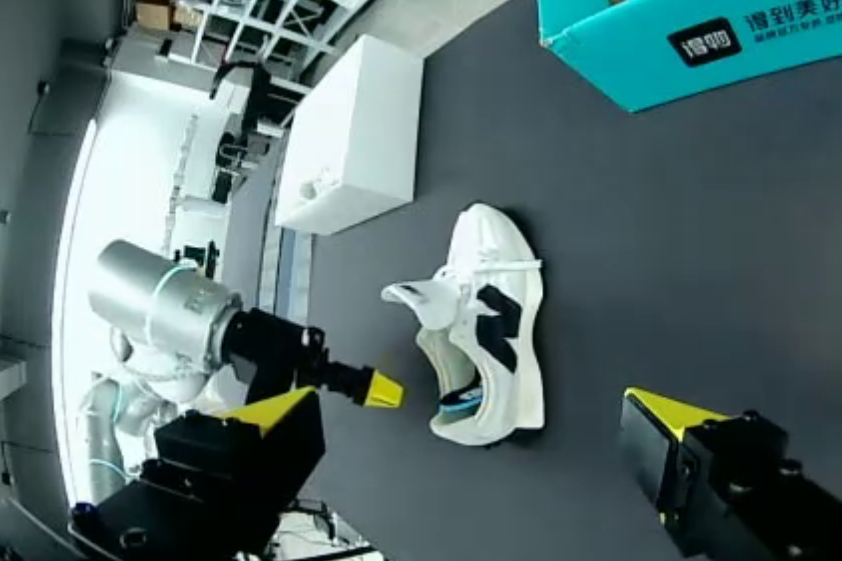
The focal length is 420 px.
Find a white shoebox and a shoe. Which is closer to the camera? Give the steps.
White shoebox: pixel (352, 142), depth ≈ 64.3 cm
Shoe: pixel (485, 296), depth ≈ 45.6 cm
Comparison: 45.6 < 64.3
Closer: shoe
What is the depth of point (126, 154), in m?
3.377
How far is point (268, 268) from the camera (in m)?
1.441
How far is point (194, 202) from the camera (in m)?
3.263
